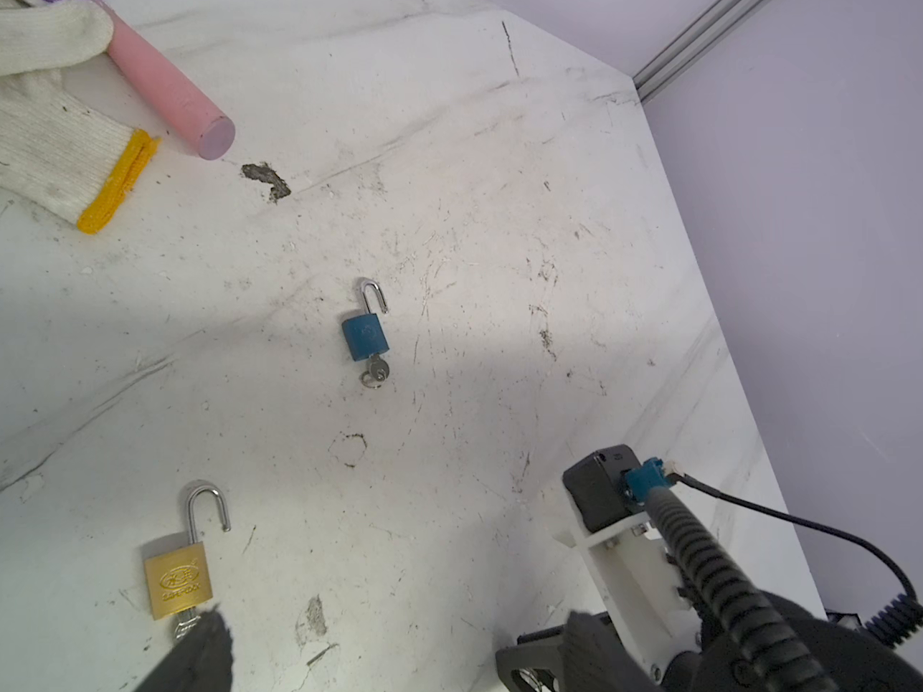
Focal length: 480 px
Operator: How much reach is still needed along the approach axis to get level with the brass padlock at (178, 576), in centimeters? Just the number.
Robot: 9.3
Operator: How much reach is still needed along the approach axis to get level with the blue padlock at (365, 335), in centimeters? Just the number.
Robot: 22.1
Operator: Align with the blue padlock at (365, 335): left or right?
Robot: left
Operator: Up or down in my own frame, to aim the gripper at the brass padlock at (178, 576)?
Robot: down
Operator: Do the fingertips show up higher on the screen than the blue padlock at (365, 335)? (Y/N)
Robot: N.
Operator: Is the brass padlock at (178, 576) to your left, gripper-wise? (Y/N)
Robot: Y.
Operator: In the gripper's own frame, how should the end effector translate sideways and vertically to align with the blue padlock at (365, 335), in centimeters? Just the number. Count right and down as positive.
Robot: (-2.1, 3.2)
